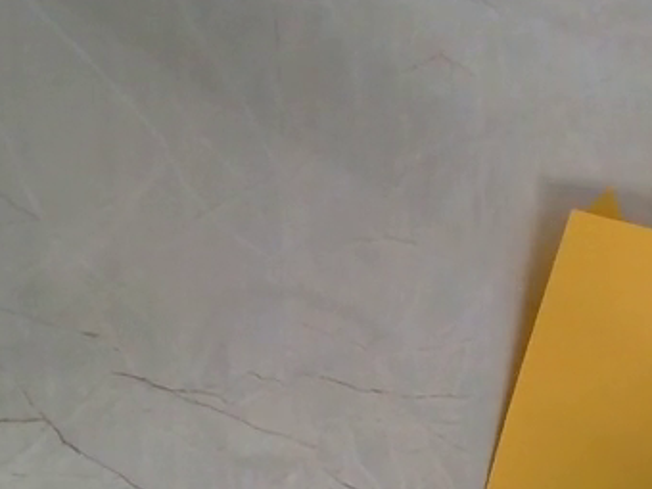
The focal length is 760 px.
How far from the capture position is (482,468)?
0.627ft

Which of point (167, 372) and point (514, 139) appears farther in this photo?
point (514, 139)

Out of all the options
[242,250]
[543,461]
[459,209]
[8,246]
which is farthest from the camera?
[543,461]

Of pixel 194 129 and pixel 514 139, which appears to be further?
pixel 514 139

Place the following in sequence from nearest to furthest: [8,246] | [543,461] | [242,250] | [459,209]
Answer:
[8,246]
[242,250]
[459,209]
[543,461]

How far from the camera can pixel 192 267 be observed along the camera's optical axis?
0.14 meters

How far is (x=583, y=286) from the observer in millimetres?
200

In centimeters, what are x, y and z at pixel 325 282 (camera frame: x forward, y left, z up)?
(16.1, 0.0, -0.8)

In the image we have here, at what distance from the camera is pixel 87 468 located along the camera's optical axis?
136mm

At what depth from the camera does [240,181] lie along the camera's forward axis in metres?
0.15

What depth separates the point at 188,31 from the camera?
0.463 ft

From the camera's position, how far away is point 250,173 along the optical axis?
150 millimetres

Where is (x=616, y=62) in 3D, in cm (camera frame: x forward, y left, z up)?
(20.3, -7.5, 4.7)

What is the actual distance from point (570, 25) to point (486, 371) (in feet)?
0.29

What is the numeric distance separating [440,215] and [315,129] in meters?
0.04

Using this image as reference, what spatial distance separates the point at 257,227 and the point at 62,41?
0.05 m

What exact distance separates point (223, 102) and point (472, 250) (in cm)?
7.2

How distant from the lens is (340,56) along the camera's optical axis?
159 mm

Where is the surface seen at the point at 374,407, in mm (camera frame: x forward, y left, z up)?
(171, -11, -37)

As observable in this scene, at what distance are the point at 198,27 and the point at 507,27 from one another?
7.7cm

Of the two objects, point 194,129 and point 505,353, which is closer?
point 194,129

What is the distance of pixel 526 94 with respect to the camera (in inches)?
7.37

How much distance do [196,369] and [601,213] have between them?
0.392 feet
